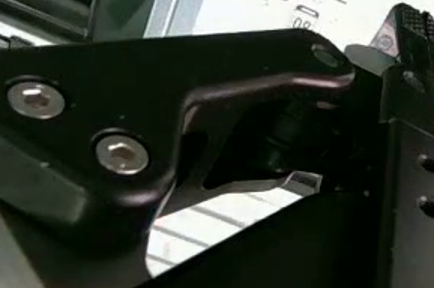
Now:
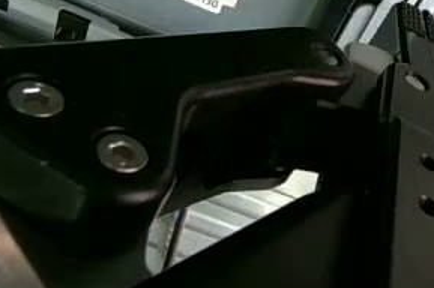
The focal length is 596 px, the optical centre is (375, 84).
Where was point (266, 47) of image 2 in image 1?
on the gripper
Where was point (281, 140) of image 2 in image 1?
on the gripper
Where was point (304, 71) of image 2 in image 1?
on the gripper
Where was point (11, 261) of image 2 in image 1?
on the gripper
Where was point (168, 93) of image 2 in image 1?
on the gripper
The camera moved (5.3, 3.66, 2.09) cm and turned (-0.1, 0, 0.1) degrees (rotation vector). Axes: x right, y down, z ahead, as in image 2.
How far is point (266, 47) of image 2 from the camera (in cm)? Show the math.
Same point in image 1: it moves with the camera, so can't triangulate
Depth by eye ≈ 10.7 cm
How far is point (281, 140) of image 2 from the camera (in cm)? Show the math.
Same point in image 1: it moves with the camera, so can't triangulate
Depth by eye ≈ 10.8 cm
